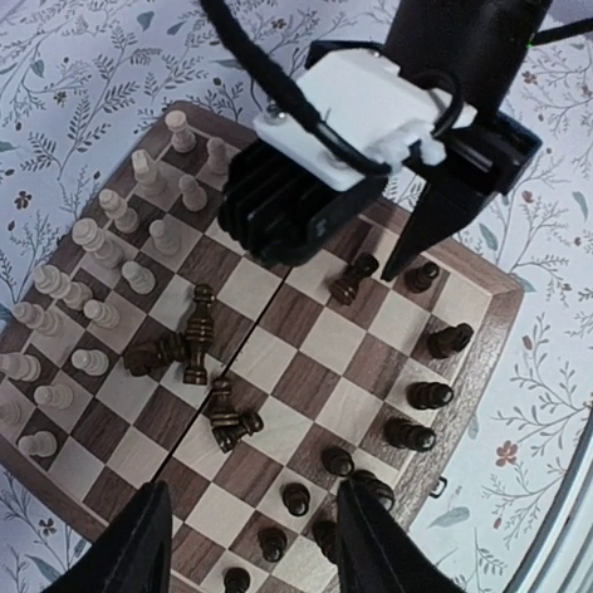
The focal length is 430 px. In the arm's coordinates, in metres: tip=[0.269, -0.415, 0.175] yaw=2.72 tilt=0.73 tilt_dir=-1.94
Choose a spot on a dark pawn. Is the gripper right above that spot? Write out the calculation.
Dark pawn: at (344, 288)
Going straight down, the gripper lands at: (266, 448)
Offset right in the picture ≈ 0.045 m
Offset up in the picture ≈ 0.089 m
Picture right, in the arm's axes = (cos(yaw), sin(yaw)) = (cos(2.72), sin(2.72)) = (-0.912, 0.409)
Picture up, in the arm's axes = (-sin(yaw), cos(yaw)) = (-0.409, -0.912)
Move = offset right · picture right + offset up · picture up = 0.045 · (-0.912, 0.409) + 0.089 · (-0.409, -0.912) = (-0.077, -0.063) m
Target = tip + move = (0.269, -0.415) + (-0.077, -0.063) = (0.192, -0.478) m
Distance to move = √((-0.077)² + (-0.063)²) = 0.099 m
Lined up (within 0.02 m)? 0.099 ≥ 0.02, so no
